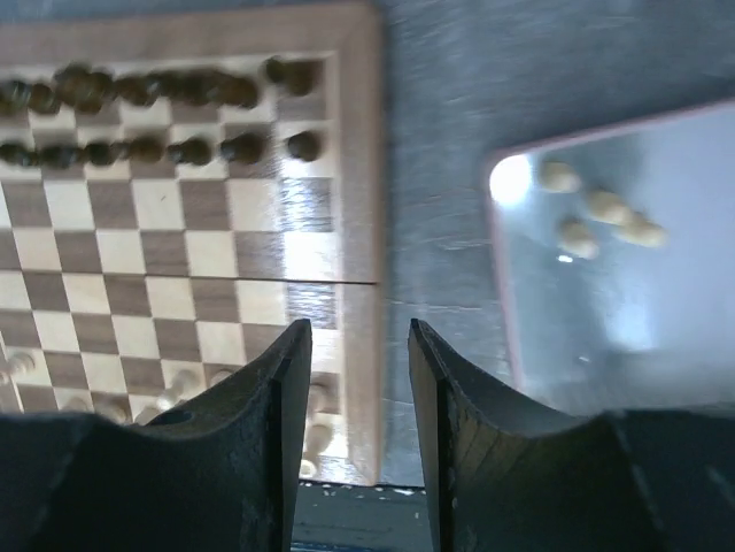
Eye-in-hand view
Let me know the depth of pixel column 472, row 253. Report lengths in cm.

About 26.5cm from the camera.

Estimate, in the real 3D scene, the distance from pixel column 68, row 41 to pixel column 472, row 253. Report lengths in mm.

255mm or so.

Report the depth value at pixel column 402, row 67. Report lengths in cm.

It's about 24.2cm away.

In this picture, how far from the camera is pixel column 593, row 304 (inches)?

Maybe 10.2in.

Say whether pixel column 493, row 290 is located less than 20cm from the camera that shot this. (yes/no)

No

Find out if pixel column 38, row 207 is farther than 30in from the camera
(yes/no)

No

